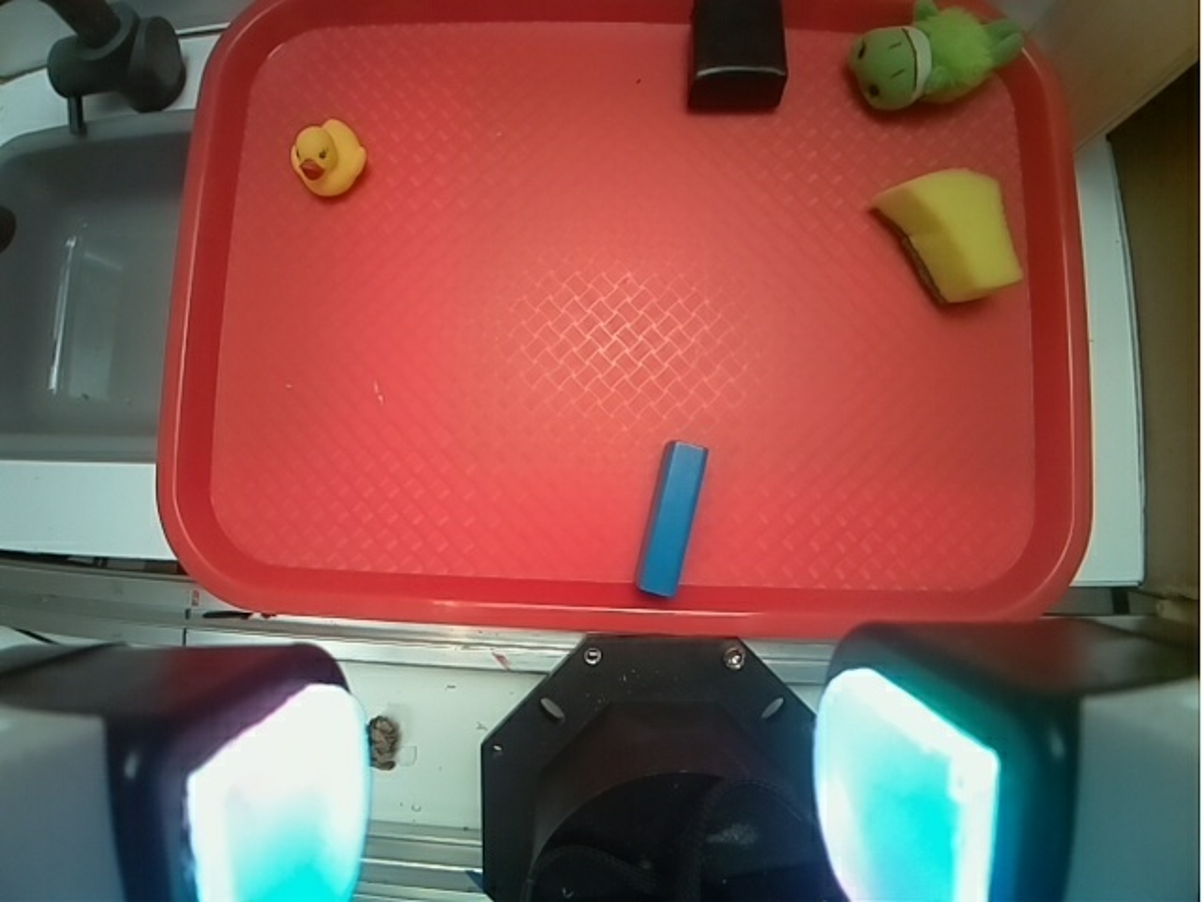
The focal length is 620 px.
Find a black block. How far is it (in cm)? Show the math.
Position in the image: (735, 55)
Endpoints: (692, 56), (785, 56)
Span in the image = 785 - 692 = 93 px
True span ≈ 4.1 cm
Depth = focal length · true span / span in the image = 620 · 4.1 / 93 = 27.3 cm
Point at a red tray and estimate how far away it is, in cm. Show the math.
Position in the image: (190, 378)
Endpoints: (171, 319), (1082, 319)
Span in the image = 1082 - 171 = 911 px
True span ≈ 41.2 cm
Depth = focal length · true span / span in the image = 620 · 41.2 / 911 = 28.0 cm
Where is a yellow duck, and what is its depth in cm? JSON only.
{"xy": [327, 155], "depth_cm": 27.2}
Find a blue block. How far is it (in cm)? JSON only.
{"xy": [673, 515], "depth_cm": 25.1}
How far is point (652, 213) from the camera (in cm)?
28.3
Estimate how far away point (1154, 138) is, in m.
0.259
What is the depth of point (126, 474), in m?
0.293
